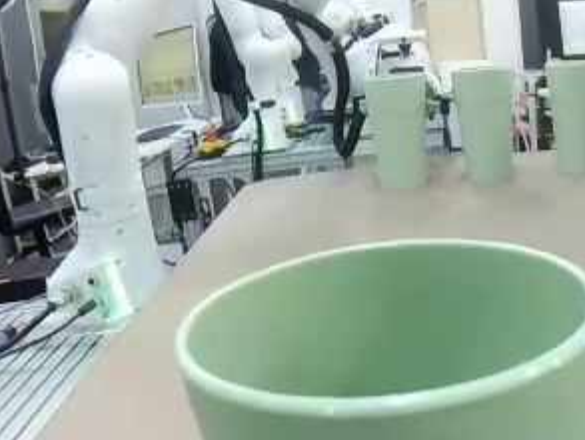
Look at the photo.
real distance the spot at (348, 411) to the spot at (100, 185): 95.9 centimetres.
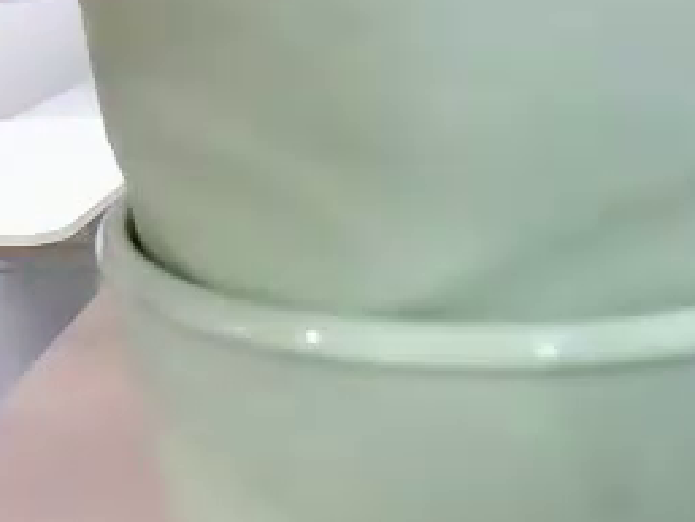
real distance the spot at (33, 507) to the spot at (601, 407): 57.4 centimetres.
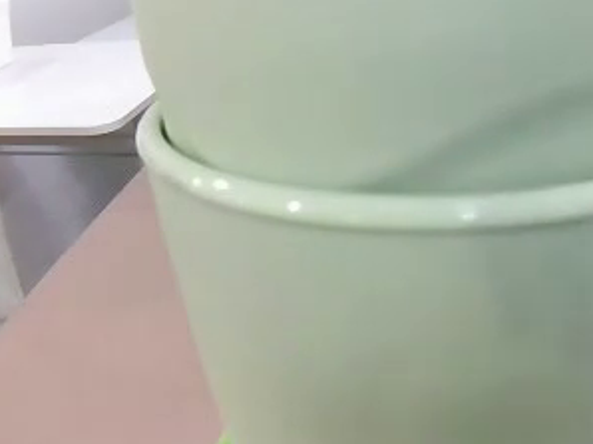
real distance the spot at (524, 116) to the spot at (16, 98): 137.6 centimetres.
